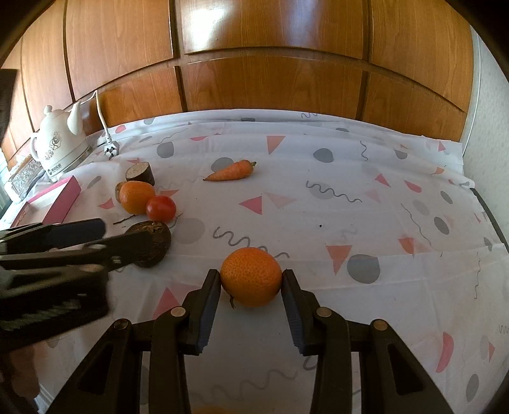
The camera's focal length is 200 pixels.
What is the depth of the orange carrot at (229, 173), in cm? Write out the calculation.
Actual span ≈ 5.6 cm
Opposite edges: (210, 180), (255, 164)
Apparent span = √((255 − 210)² + (180 − 164)²) = 48 px
Distance from the camera = focal length × actual span ÷ apparent span = 200 × 5.6 ÷ 48 = 23.3 cm
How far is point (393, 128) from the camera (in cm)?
33.0
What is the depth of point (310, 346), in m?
0.062
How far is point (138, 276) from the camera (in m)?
0.136
